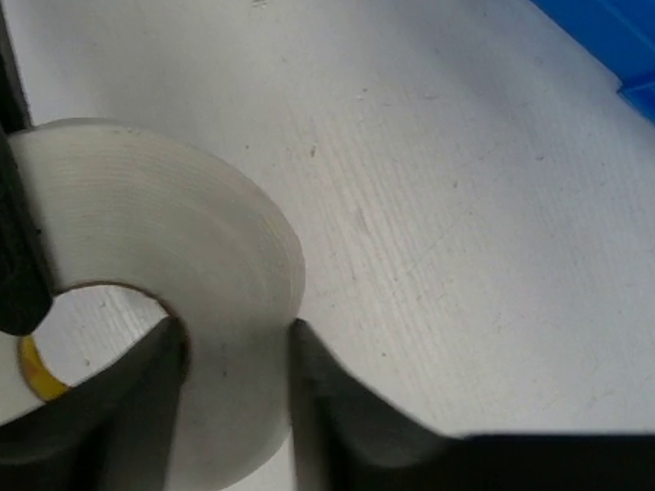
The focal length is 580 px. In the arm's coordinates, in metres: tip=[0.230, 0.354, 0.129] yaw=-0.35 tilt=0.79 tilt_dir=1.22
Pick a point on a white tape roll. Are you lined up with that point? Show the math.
White tape roll: pixel (135, 208)
Spot straight below the gripper: (234, 331)
Offset right in the image ≈ -0.021 m
Offset up in the image ≈ 0.031 m
Image right, in the arm's axes = (cos(yaw), sin(yaw)) = (cos(-0.35), sin(-0.35)) = (0.939, -0.343)
Image up, in the arm's axes = (-sin(yaw), cos(yaw)) = (0.343, 0.939)
Move = offset right × image right + offset up × image up = -0.021 × (0.939, -0.343) + 0.031 × (0.343, 0.939) = (-0.009, 0.036) m
New position = tip + move = (0.230, 0.354) + (-0.009, 0.036) = (0.221, 0.390) m
Length of the move = √((-0.009)² + 0.036²) = 0.037 m
Lined up (within 0.02 m)? 0.037 ≥ 0.02, so no
